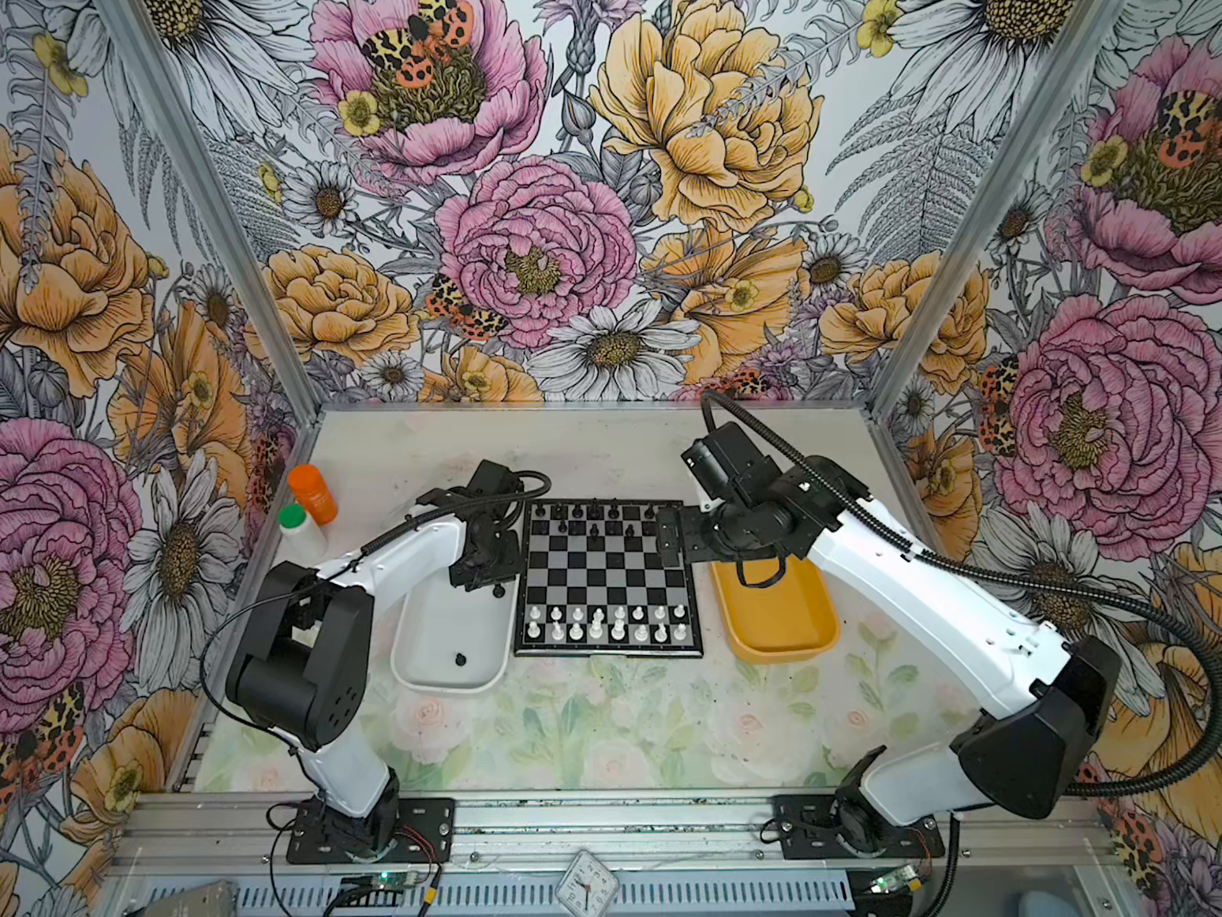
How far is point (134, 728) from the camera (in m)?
0.77
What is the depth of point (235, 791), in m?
0.79
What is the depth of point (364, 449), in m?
1.18
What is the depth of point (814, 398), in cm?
130.5
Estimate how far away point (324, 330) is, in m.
1.15
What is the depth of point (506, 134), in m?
0.89
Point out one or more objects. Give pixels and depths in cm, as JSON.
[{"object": "orange bottle", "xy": [311, 488], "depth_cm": 100.2}, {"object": "black white chess board", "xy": [594, 577], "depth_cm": 97.2}]
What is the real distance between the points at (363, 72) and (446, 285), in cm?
33.6
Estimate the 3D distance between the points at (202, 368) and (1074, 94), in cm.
130.5
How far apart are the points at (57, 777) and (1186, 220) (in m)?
1.39
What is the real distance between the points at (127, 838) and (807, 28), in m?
1.36
